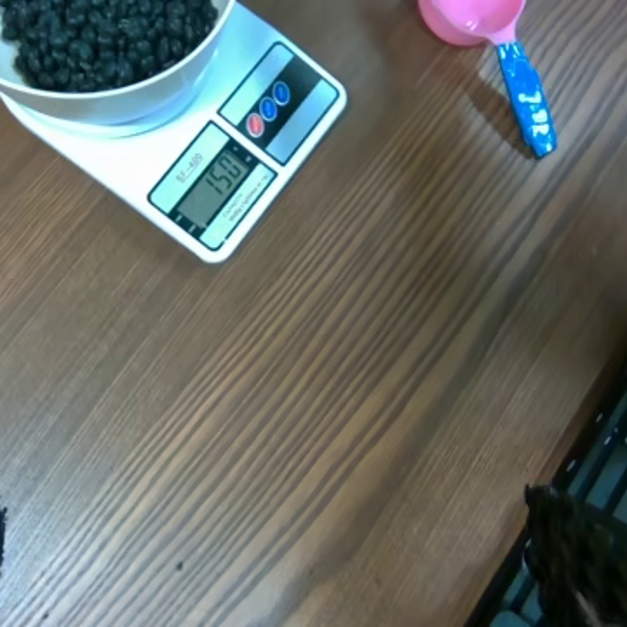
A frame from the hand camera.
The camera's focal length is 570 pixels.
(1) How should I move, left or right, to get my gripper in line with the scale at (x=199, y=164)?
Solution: That's left.
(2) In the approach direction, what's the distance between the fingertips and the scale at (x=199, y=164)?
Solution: I'd say 0.289 metres.
